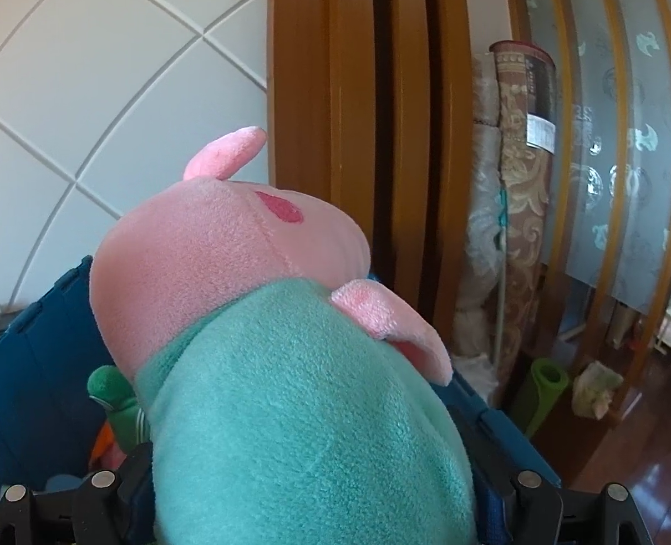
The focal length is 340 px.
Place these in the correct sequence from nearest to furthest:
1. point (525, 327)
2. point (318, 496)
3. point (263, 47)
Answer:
point (318, 496) → point (263, 47) → point (525, 327)

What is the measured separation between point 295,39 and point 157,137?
1.143 ft

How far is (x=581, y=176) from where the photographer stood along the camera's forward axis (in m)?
0.927

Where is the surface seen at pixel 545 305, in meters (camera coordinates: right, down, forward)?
(0.788, 0.103, 1.105)

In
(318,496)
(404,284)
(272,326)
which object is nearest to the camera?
(318,496)

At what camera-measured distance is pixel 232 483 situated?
0.188 feet

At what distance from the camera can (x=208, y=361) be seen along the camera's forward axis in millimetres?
75

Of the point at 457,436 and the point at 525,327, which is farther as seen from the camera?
the point at 525,327

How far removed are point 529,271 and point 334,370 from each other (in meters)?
1.060

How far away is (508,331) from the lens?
3.303ft

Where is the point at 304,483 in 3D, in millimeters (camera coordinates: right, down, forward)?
(-6, 41, 57)

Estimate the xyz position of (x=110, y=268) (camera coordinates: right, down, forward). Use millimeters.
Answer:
(-71, -3, 92)

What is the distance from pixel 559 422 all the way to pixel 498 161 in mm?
987

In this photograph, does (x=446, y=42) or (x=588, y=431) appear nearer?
(x=446, y=42)

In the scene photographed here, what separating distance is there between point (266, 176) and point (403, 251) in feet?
1.181

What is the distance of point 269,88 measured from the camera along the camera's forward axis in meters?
0.619

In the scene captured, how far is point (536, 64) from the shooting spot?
76.2cm

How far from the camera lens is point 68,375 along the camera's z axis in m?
0.307

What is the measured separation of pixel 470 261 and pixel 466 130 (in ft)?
1.156

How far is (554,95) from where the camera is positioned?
82.6 centimetres

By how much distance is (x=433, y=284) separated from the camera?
2.928 feet

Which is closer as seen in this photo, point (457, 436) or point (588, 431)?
point (457, 436)
